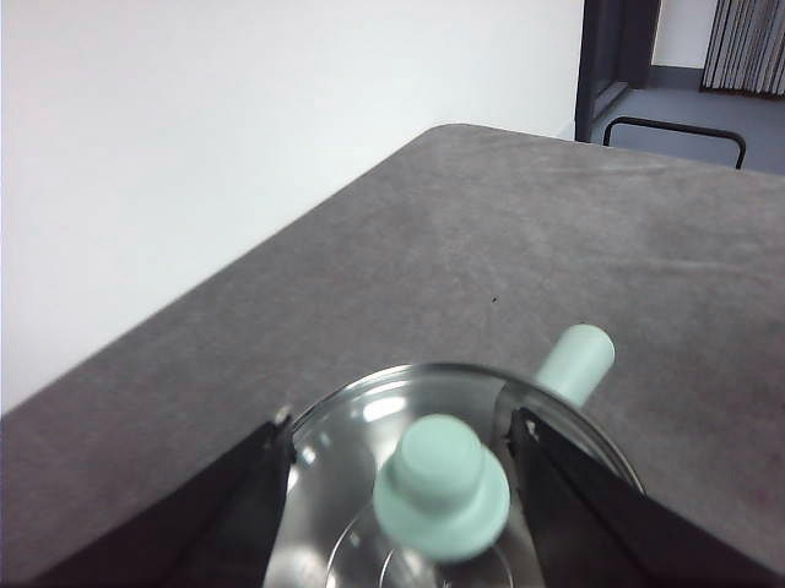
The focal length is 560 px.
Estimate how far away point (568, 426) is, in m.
0.249
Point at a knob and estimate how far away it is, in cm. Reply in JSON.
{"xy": [442, 486], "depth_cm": 18.8}
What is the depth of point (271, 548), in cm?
11.0
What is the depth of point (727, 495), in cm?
36.8
